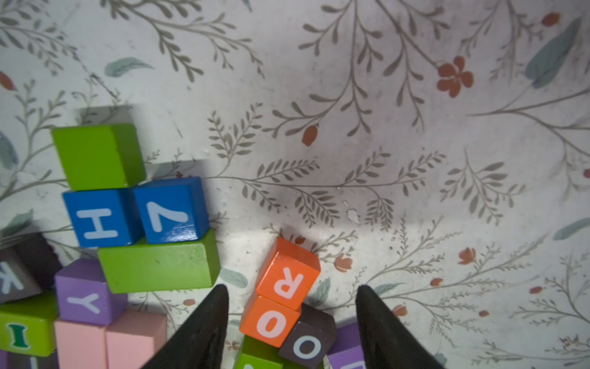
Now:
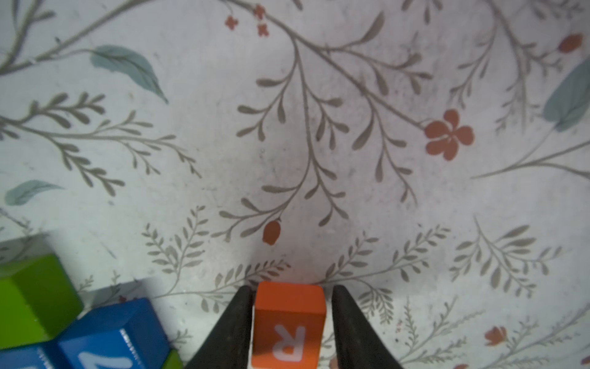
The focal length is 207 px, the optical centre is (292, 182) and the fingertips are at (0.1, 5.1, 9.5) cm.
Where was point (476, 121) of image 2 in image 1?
[476, 69]
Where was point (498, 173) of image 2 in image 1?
[486, 114]
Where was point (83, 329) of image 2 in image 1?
[153, 185]
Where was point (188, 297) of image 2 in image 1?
[233, 182]
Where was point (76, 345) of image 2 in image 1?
[147, 194]
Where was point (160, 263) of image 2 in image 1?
[216, 148]
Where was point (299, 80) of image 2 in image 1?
[353, 11]
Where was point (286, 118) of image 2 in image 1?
[338, 40]
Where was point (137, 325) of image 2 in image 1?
[195, 190]
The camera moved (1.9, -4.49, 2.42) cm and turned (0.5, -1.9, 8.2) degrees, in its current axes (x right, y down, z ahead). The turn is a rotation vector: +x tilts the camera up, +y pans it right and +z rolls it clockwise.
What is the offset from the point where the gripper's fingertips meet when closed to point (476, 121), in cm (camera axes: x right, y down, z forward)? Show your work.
Match in image 1: (476, 69)
Lens distortion: small
Corrected for the turn = (476, 69) rotated by (-0.5, 1.9, -8.2) degrees = (469, 42)
Shift in y = 42 - 121 = -79 px
Pixels from centre = 42 - 182 = -140 px
Depth = (focal length * move down - pixels from centre * move ahead) / shift = (207 * (-4.49) - (-140) * 2.42) / (-79) = (-929.43 - (-338.8)) / (-79) = -590.63 / (-79) = 7.5 cm
Right of the camera: about 6.7 cm
Down from the camera: about -2.0 cm
Offset = (right, down, depth) - fingertips = (6.7, -2.0, 7.5) - (0.1, 5.1, 9.5) = (6.6, -7.1, -2.0) cm
Would closing now pinch that exact spot? no
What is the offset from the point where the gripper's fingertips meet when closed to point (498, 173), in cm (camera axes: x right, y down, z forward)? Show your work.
Match in image 1: (486, 114)
Lens distortion: small
Corrected for the turn = (486, 114) rotated by (-0.5, 1.9, -8.2) degrees = (487, 86)
Shift in y = 86 - 173 = -87 px
Pixels from centre = 86 - 182 = -96 px
Depth = (focal length * move down - pixels from centre * move ahead) / shift = (207 * (-4.49) - (-96) * 2.42) / (-87) = (-929.43 - (-232.32)) / (-87) = -697.11 / (-87) = 8.0 cm
Right of the camera = (x - centre x) * depth / focal length = (498 - 292) * 8.0 / 207 = 8.0 cm
Down from the camera = (y - centre y) * depth / focal length = (173 - 182) * 8.0 / 207 = -0.3 cm
Offset = (right, down, depth) - fingertips = (8.0, -0.3, 8.0) - (0.1, 5.1, 9.5) = (7.9, -5.4, -1.5) cm
Would closing now pinch that exact spot? no
